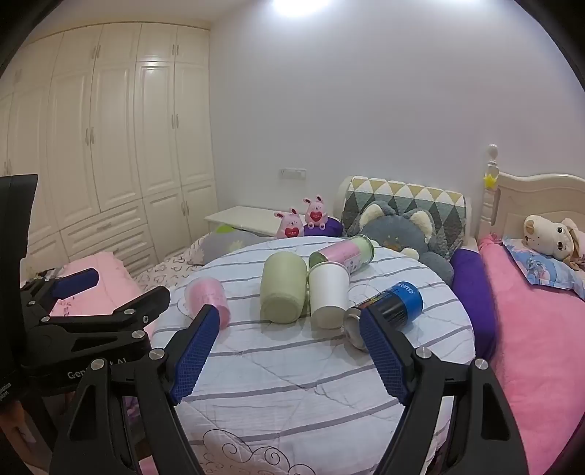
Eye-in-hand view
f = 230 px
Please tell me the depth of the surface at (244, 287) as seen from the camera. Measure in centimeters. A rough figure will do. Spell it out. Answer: Forty-three centimetres.
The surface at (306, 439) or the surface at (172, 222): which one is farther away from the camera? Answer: The surface at (172, 222).
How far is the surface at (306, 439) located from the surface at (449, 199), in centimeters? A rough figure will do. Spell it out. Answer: One hundred seventeen centimetres.
